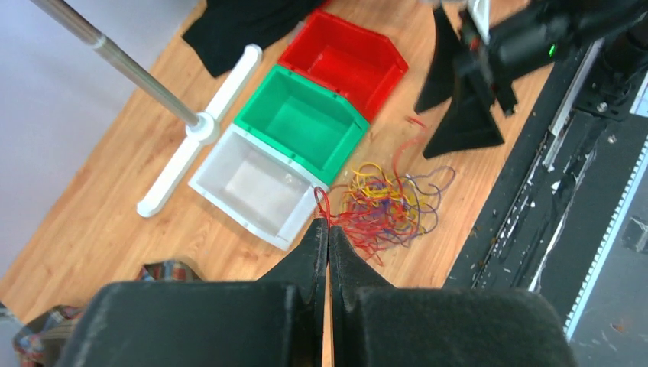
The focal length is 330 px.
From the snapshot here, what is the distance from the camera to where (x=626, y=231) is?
44.7 cm

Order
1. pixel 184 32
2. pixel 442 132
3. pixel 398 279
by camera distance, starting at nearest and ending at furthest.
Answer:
pixel 442 132 < pixel 398 279 < pixel 184 32

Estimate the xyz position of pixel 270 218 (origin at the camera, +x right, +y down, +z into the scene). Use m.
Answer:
(-0.099, 0.052, 0.554)

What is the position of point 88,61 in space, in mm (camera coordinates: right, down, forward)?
(-436, -226, 587)

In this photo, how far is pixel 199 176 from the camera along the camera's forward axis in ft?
1.693

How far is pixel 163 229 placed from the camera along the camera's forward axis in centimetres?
58.9

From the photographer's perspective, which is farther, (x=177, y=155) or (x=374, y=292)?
(x=177, y=155)

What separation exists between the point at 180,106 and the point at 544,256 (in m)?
0.589

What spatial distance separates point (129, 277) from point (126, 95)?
372mm

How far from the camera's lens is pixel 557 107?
0.517m

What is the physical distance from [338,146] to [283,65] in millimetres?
164

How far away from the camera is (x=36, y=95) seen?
545 millimetres

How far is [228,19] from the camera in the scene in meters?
0.634

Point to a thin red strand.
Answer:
(321,202)

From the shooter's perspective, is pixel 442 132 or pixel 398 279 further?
pixel 398 279

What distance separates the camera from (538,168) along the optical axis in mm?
494

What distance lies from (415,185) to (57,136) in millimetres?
649

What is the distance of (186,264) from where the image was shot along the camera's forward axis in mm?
563
